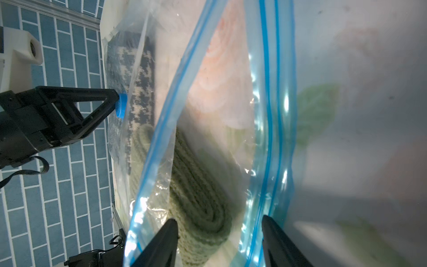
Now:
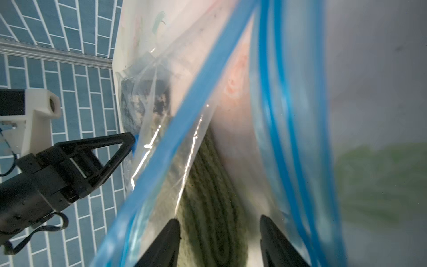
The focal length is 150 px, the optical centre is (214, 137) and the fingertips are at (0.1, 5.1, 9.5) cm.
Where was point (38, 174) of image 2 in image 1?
[18, 112]
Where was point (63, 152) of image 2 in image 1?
[44, 95]
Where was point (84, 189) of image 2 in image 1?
[66, 135]
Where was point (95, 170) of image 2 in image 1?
[77, 119]
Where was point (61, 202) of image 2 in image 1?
[42, 142]
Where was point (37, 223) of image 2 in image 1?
[17, 163]
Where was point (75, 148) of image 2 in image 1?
[57, 95]
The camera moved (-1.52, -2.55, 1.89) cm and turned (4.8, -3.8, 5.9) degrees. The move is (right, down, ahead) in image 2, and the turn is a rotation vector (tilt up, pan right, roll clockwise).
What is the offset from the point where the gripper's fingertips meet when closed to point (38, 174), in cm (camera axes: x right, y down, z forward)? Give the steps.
Match in image 1: (18, 112)
Lens distortion: small, but non-square pixels can throw off triangulation
Estimated depth ~ 15.5 cm
Right of the camera ~ -18.3 cm
Down from the camera ~ 3.5 cm
From the fingertips = (right, down, depth) - fingertips = (-18.3, 3.5, 15.5) - (0.1, 5.1, 9.5) = (-18.4, -1.6, 6.0) cm
Would the fingertips close on that exact spot? no
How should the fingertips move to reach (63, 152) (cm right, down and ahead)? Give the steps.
Match in image 1: (44, 95)
Lens distortion: small, but non-square pixels can throw off triangulation
Estimated depth ~ 17.4 cm
Right of the camera ~ -17.7 cm
Down from the camera ~ 1.5 cm
From the fingertips = (right, down, depth) - fingertips = (-17.7, 1.5, 17.4) - (0.1, 5.1, 9.5) = (-17.8, -3.6, 7.9) cm
Would the fingertips close on that exact spot? no
